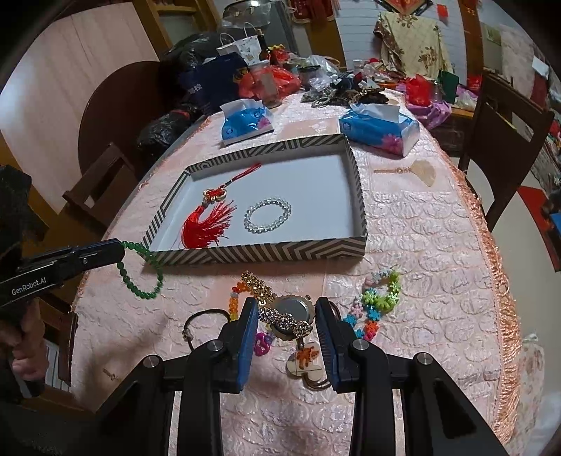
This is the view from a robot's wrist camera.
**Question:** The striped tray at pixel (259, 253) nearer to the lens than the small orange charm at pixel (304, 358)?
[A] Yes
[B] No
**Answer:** [B]

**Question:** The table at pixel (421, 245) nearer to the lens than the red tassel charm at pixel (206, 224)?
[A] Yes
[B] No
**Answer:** [A]

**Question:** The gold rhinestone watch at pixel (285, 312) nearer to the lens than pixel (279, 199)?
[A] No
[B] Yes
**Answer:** [B]

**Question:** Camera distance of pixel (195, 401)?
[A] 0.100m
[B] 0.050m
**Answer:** [B]

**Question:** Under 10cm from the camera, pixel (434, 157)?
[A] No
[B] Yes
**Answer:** [A]

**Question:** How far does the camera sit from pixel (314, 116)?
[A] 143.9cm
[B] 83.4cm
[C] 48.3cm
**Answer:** [C]

